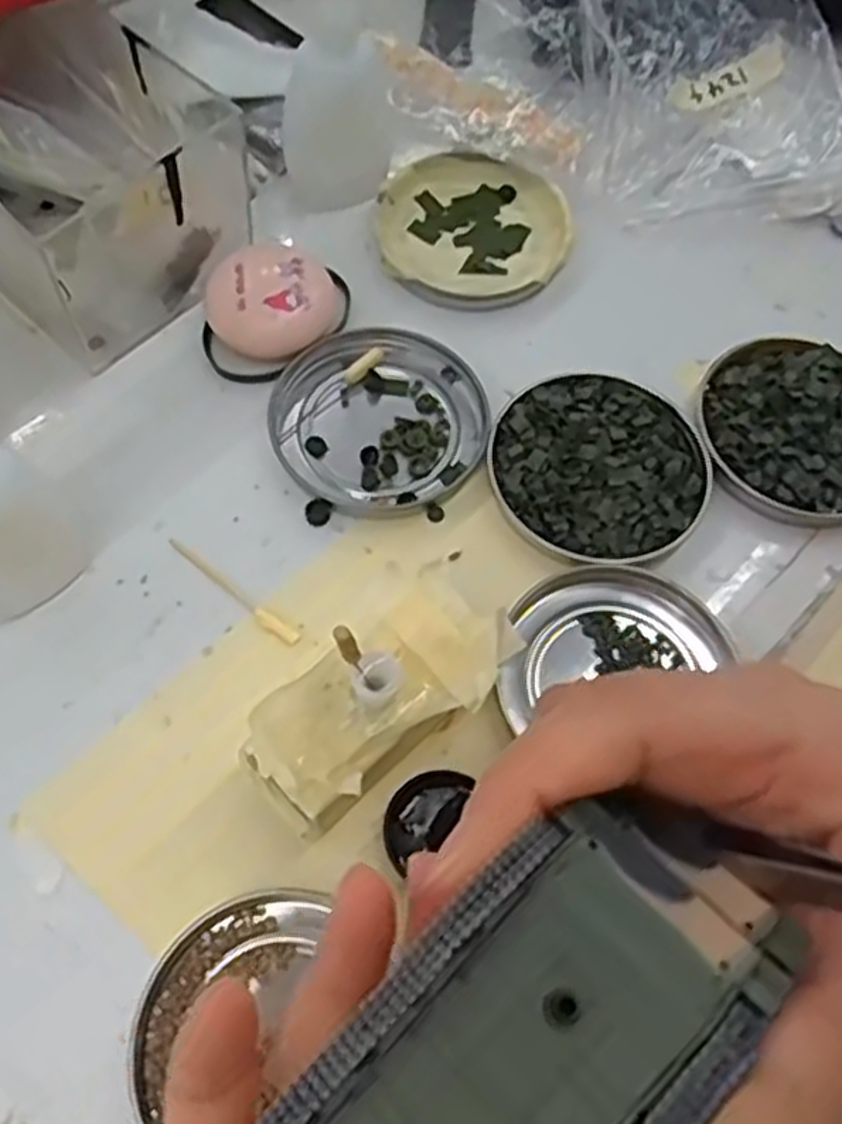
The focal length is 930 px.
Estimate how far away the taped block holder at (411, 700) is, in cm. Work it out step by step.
Endpoints: (272, 801), (503, 612)
Physical size ≈ 9.1 cm
Apparent size = √((503 − 272)² + (801 − 612)²) = 298 px
Depth = focal length × physical size ÷ apparent size = 930 × 9.1 ÷ 298 = 28.4 cm
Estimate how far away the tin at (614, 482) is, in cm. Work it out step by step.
Endpoints: (488, 472), (712, 473)
Physical size ≈ 8.1 cm
Apparent size = √((712 − 488)² + (473 − 472)²) = 224 px
Depth = focal length × physical size ÷ apparent size = 930 × 8.1 ÷ 224 = 33.6 cm
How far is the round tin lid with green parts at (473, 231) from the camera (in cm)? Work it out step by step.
Endpoints: (374, 230), (572, 230)
Physical size ≈ 8.2 cm
Apparent size = 572 − 374 = 198 px
Depth = focal length × physical size ÷ apparent size = 930 × 8.2 ÷ 198 = 38.5 cm
